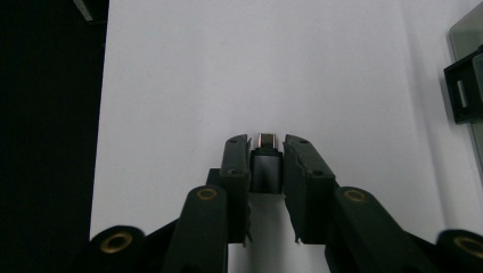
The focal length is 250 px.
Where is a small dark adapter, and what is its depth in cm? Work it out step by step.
Location: (265, 156)
Edges: (266, 134), (266, 192)
Span in pixels = 192 - 134 = 58 px
True span ≈ 2.2 cm
Depth = focal length · true span / span in pixels = 250 · 2.2 / 58 = 9.5 cm
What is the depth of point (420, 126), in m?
0.117
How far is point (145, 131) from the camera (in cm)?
11.8
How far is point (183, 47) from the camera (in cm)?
12.7
